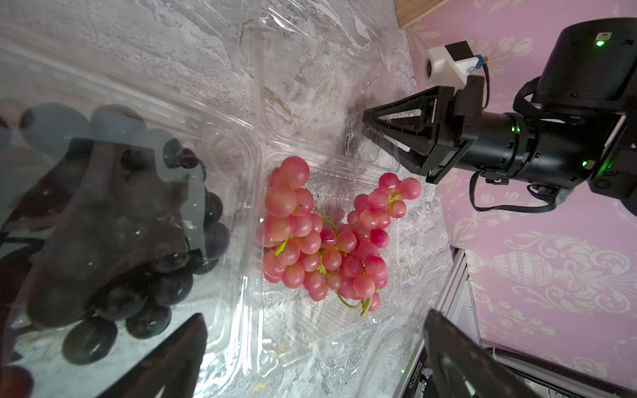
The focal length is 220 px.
The point at <176, 125> and the point at <154, 241>: distance, in millimetres?
89
What's the distance to the point at <379, 321> from the camera position, in millimetres?
304
If you measured from the camera, would the point at <154, 241> or the point at <206, 135> be closer?
point at <154, 241>
I want to know how far the point at <574, 203> is from the camera. Use millimetres.
390
